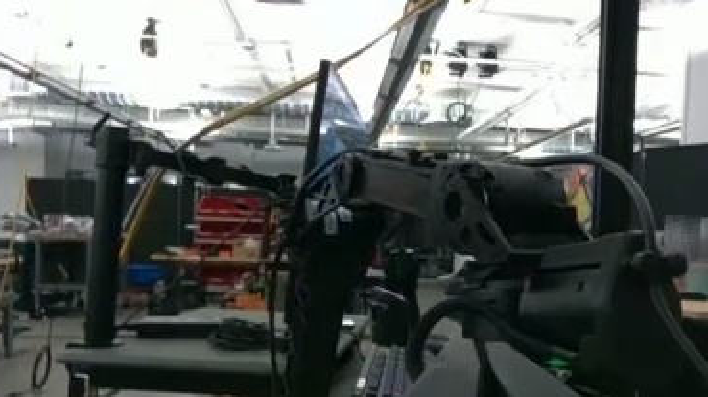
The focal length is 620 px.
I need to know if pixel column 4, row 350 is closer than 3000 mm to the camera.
No.
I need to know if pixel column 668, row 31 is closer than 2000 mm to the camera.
No.
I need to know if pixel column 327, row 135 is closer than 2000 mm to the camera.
Yes.
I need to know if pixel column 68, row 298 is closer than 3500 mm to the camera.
No.
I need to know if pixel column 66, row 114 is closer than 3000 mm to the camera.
No.
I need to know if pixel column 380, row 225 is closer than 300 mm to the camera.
No.
